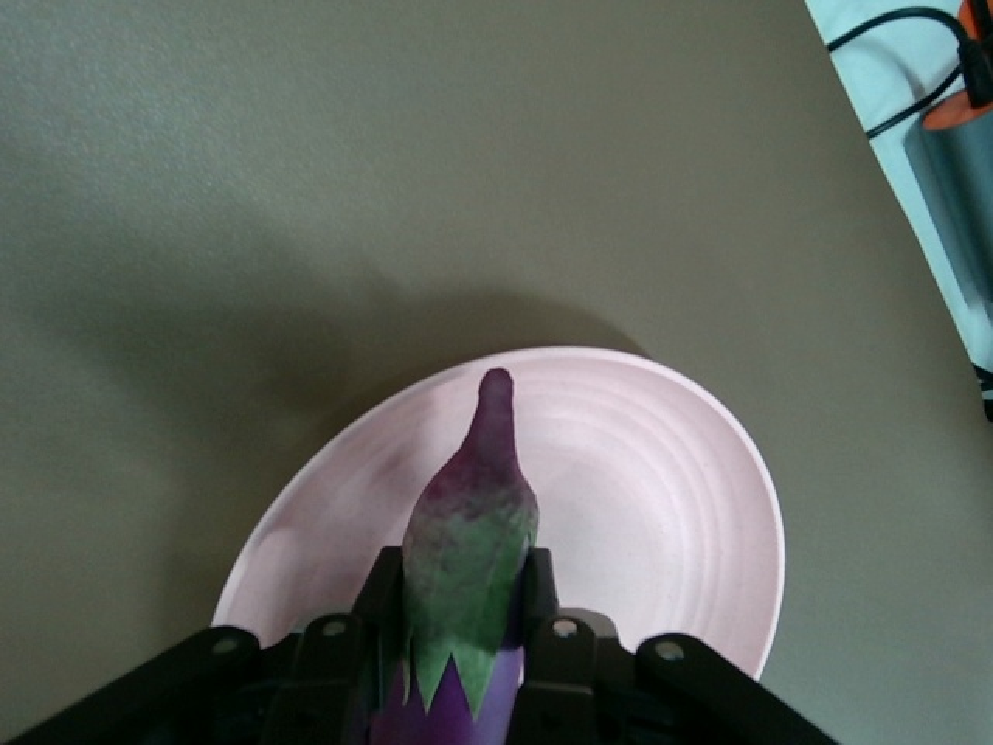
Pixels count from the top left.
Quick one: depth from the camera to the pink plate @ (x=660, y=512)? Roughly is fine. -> 23 cm
